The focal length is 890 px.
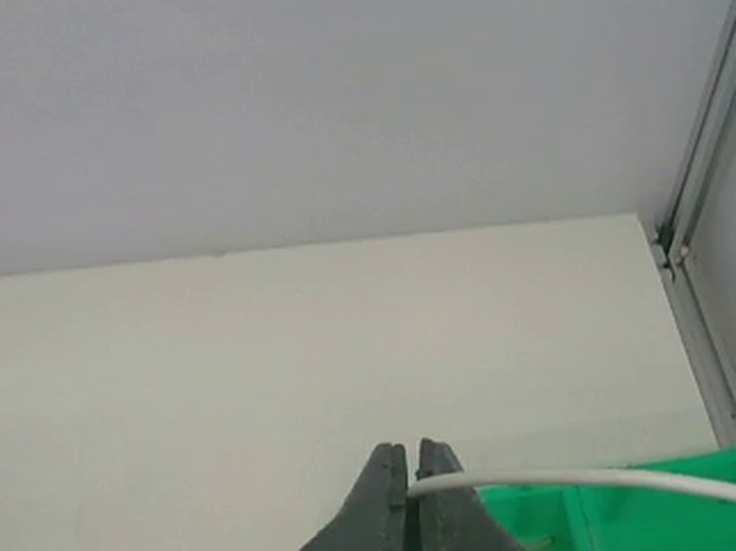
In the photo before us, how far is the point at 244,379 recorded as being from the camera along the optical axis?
0.75 m

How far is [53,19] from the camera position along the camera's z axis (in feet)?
2.13

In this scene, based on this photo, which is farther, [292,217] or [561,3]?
[292,217]

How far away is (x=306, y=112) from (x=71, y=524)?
1.216 feet

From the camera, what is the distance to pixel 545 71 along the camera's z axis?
2.360 feet

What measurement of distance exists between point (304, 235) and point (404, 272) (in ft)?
0.33

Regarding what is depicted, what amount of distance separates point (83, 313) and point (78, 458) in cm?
14.7

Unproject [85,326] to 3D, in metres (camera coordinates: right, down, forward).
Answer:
(-0.248, 0.047, 0.799)

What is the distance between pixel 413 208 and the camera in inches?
32.42

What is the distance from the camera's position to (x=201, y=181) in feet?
2.55

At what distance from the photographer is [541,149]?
784 millimetres

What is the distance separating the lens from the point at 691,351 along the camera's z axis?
0.77m

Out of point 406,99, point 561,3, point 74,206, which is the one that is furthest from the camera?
point 74,206

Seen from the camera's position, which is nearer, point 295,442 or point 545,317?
point 295,442

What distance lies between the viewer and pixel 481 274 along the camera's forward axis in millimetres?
813

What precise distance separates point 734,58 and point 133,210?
517mm

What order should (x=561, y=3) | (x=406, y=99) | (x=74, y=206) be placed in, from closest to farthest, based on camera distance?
1. (x=561, y=3)
2. (x=406, y=99)
3. (x=74, y=206)

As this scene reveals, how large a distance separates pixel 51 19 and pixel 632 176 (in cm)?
50.2

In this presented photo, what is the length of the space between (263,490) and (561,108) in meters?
0.40

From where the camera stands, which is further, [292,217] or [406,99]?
[292,217]

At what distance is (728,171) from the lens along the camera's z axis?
771mm

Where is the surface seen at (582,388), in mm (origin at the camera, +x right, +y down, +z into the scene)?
(180, 95, 732)

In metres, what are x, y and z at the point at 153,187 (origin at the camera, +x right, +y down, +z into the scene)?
(-0.181, -0.073, 0.776)
